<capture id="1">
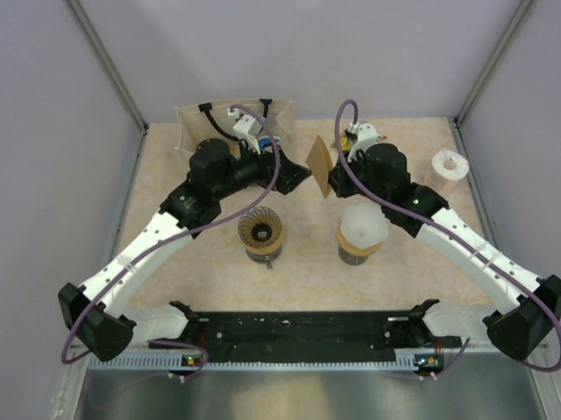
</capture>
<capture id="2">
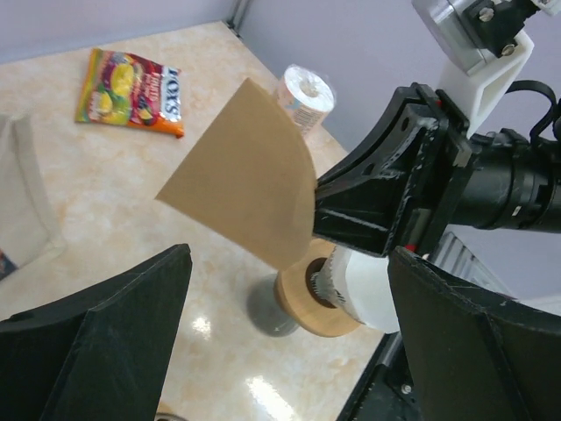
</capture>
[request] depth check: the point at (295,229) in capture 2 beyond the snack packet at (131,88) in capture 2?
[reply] No
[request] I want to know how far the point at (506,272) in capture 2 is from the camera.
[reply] Roughly 77.2 cm.
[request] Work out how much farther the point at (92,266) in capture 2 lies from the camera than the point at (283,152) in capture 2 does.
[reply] I'd say 23.8 cm.
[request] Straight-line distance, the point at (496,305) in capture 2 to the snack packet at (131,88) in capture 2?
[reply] My estimate is 56.6 cm.
